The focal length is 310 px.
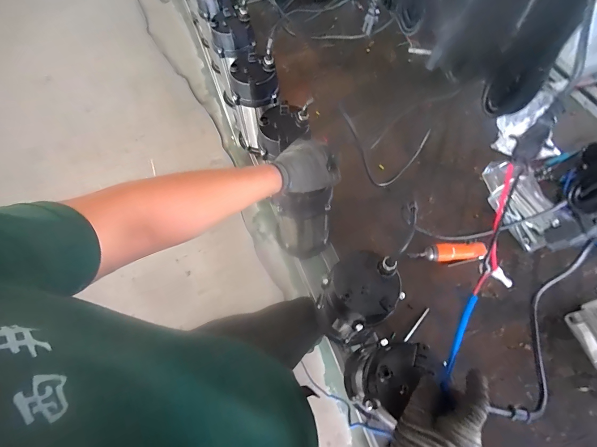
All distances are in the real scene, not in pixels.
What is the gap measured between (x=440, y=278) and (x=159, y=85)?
2182 millimetres

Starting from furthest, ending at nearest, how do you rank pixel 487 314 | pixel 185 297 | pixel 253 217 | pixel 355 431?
pixel 253 217
pixel 185 297
pixel 355 431
pixel 487 314

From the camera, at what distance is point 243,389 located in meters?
0.35

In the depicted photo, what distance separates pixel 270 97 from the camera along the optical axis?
763mm

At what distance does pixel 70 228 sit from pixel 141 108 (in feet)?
7.68

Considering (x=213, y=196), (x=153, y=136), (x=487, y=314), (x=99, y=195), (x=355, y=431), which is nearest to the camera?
(x=99, y=195)

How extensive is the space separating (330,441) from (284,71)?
56.62 inches

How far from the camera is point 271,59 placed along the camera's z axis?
724 mm

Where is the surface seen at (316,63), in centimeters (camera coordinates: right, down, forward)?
(6.4, -57.8, 112.6)

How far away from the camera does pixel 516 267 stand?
0.77m

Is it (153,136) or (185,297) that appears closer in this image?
(185,297)

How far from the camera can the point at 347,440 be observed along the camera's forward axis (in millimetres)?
1263

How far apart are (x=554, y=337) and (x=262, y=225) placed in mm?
1266

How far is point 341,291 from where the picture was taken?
528mm

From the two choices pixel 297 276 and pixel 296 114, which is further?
pixel 297 276

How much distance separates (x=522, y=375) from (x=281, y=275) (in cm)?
101.3

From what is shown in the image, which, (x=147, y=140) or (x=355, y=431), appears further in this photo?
(x=147, y=140)

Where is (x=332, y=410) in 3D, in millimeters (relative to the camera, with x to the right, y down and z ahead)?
(140, 775, 1295)

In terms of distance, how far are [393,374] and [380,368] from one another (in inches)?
0.75

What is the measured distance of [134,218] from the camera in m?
0.38

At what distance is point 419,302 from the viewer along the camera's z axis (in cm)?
73.3

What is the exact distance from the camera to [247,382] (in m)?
0.36

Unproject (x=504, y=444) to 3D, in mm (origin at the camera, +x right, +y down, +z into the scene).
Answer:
(404, 436, 614)
